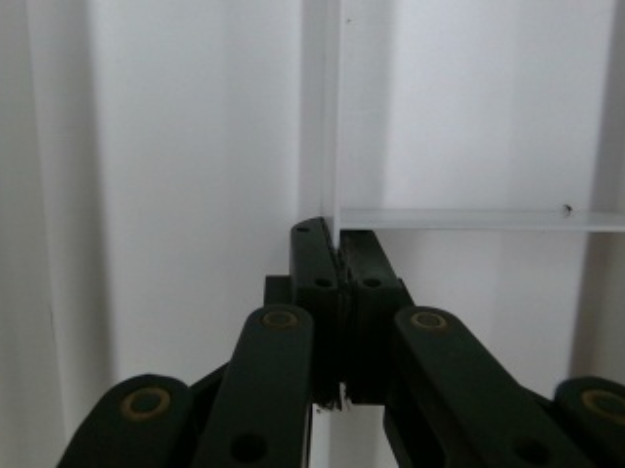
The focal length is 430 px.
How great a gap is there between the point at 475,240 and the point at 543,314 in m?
0.047

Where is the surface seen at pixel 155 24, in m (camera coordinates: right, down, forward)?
(-0.064, -0.086, 0.170)

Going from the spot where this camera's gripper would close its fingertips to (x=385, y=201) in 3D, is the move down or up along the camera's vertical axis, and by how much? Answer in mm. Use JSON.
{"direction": "up", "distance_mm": 21}

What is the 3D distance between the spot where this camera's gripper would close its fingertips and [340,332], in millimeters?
30

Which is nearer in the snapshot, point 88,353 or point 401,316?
point 401,316

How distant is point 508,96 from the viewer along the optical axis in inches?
6.94

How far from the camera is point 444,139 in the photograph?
0.583ft

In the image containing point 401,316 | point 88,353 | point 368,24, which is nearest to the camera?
point 401,316

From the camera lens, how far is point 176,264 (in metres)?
0.187

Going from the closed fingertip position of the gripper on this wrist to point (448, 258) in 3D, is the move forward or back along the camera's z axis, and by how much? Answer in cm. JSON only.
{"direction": "forward", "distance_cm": 7.3}

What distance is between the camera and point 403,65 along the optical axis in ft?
0.565

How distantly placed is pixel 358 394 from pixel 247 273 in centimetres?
10.9

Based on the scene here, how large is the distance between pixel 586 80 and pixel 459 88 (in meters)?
0.052

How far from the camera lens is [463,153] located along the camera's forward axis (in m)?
0.179

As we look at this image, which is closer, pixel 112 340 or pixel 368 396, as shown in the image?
pixel 368 396

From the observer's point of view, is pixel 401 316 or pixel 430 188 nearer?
pixel 401 316

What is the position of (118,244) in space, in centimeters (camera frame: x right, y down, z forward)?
(-8.6, 0.5, 18.4)

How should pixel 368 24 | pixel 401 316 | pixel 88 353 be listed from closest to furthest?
pixel 401 316 → pixel 368 24 → pixel 88 353

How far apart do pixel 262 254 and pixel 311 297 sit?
0.103 meters

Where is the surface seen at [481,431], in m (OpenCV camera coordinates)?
(0.020, 0.024, 0.051)

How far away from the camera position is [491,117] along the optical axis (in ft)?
0.582

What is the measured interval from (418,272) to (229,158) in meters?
0.095

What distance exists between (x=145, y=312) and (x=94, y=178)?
0.210ft

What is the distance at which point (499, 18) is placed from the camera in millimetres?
171

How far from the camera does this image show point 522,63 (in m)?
0.174

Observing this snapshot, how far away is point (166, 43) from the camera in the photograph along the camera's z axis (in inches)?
6.74

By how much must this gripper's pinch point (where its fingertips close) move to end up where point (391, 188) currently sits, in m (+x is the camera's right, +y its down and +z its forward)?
(0.029, -0.027, 0.066)
